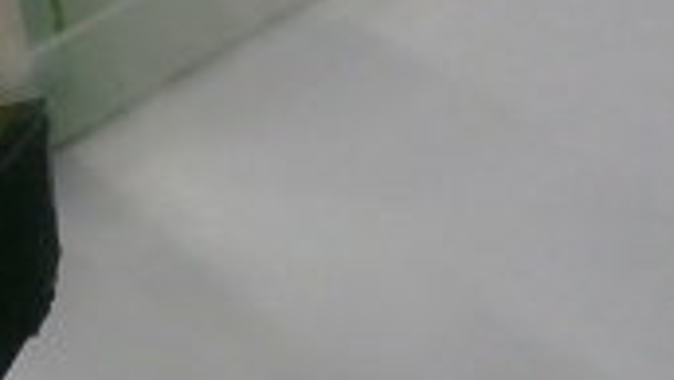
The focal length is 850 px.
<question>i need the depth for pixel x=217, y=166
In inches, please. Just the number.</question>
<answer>12.2</answer>
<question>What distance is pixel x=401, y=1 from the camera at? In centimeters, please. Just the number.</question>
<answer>38.1</answer>
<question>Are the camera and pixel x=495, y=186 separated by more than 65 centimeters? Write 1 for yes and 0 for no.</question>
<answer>0</answer>
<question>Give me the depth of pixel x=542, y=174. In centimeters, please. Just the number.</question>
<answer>30.1</answer>
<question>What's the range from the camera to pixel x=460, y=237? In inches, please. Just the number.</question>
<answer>11.1</answer>
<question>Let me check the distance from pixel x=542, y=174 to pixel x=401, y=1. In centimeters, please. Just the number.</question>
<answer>12.1</answer>
